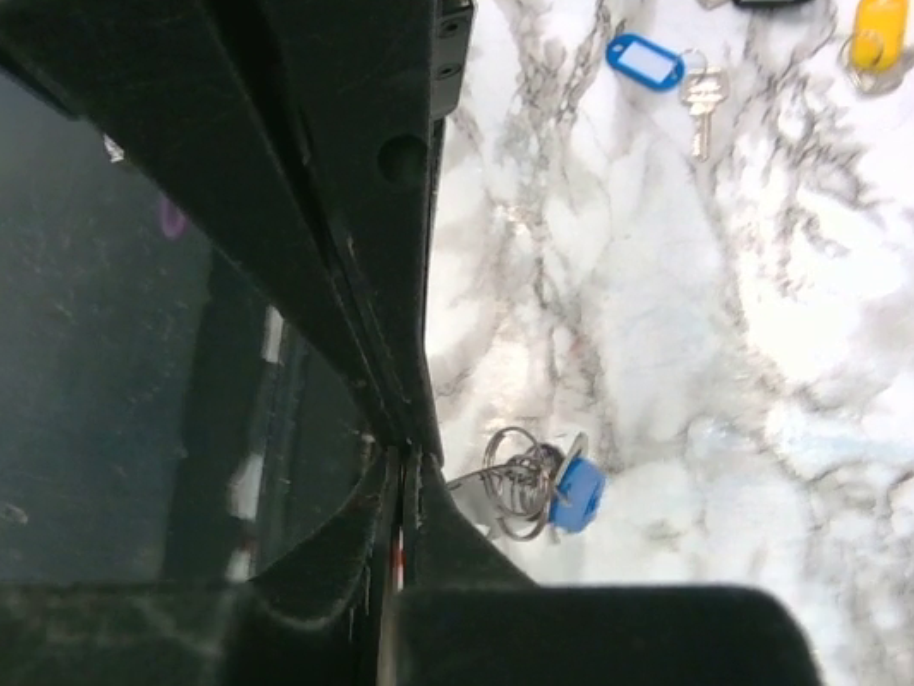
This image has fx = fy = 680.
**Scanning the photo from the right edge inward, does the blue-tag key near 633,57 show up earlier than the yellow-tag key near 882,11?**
No.

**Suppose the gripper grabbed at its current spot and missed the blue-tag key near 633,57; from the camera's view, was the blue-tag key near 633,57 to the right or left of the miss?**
Right.

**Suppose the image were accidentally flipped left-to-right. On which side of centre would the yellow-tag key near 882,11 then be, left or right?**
Left.

